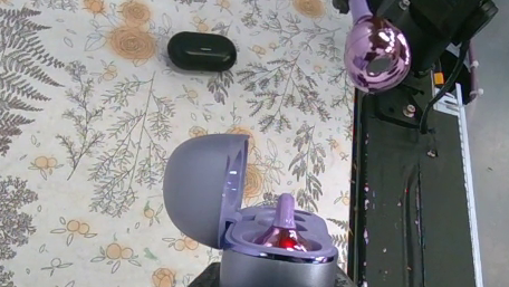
Suppose the black oval pebble and the earbud located at (375, 47) were shifted, keeping their distances from the camera, so it looked straight through both. Which would be at the back, the black oval pebble or the earbud located at (375, 47)?
the black oval pebble

If the image were flipped top-to-bottom, would the earbud located at (375, 47) lie to the left or right of the black oval pebble?
right

If two balls were rolled at equal speed straight from the camera, one to the earbud located at (375, 47) and one to the black oval pebble, which object would be hit first, the earbud located at (375, 47) or the black oval pebble?
the earbud

Which arrow key, left or right, moves a cursor on this image from the earbud located at (375, 47) toward the black oval pebble?
left

